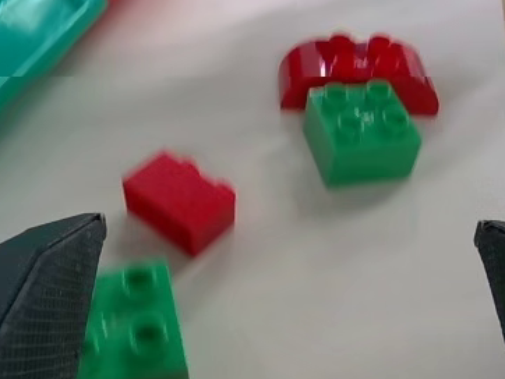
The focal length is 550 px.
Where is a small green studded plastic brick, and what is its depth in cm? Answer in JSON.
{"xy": [362, 135], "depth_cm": 19.2}
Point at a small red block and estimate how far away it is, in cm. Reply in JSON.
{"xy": [189, 206], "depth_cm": 17.7}
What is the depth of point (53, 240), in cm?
8.1
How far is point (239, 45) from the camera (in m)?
0.256
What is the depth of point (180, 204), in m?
0.178
